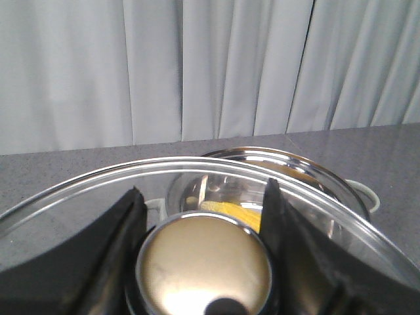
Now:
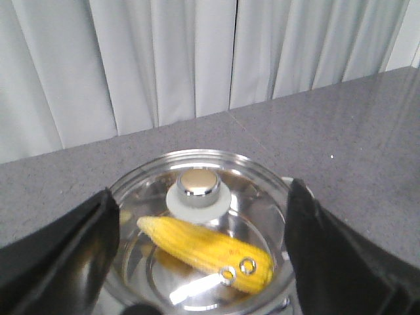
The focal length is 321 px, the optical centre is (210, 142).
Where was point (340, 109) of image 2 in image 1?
[400, 147]
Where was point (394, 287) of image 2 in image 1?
on the gripper
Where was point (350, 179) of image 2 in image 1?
[410, 208]
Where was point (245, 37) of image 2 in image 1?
[311, 65]
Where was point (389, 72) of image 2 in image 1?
out of view
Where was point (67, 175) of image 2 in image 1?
hidden
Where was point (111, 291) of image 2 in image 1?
hidden
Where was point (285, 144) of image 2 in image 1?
[342, 169]
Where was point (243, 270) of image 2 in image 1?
hidden
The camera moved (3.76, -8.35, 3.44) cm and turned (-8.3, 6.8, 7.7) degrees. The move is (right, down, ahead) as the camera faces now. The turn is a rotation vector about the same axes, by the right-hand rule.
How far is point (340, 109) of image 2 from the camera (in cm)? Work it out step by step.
In image 1: (400, 147)
Lens distortion: small
Without the rotation = (400, 147) rotated by (8.3, -6.8, -7.7) degrees = (350, 79)
Shift in y = 79 − 109 = -30 px
Pixels from centre = 79 − 142 = -63 px
Depth = (focal length × move down − pixels from centre × move ahead) ÷ shift = (321 × (-8.35) − (-63) × 3.44) ÷ (-30) = (-2680.35 − (-216.72)) ÷ (-30) = -2463.63 ÷ (-30) = 82.1 cm
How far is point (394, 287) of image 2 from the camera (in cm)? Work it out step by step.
In image 1: it moves with the camera, so can't triangulate
Estimated depth ≈ 6.5 cm
